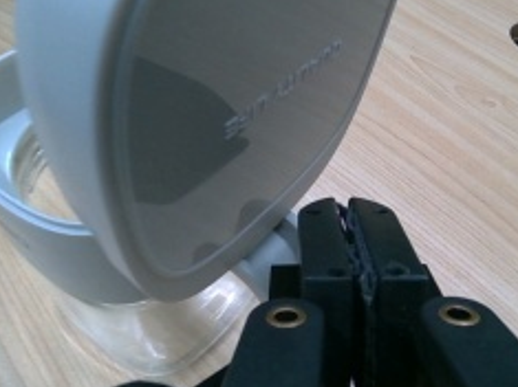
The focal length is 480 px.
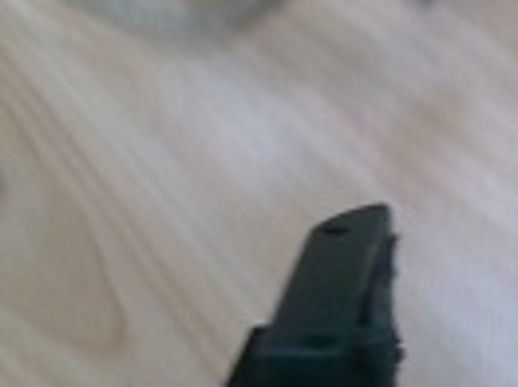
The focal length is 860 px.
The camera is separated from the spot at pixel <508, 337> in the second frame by 14.5 centimetres.
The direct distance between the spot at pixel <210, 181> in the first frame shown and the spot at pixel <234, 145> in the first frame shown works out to 0.7 centimetres.
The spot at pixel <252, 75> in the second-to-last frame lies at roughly 6.2 centimetres from the camera.
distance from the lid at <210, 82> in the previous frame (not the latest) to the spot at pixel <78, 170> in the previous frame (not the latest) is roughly 2.1 centimetres
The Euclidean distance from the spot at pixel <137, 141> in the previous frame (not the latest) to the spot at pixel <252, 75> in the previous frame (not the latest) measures 1.7 centimetres.
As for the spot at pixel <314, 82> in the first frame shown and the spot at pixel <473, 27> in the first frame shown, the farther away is the spot at pixel <473, 27> in the first frame shown.
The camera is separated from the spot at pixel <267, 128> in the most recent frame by 17.3 centimetres.
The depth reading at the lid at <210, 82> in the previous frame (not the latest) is 6.7 centimetres.
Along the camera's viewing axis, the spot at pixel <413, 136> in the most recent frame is 17.0 centimetres out.
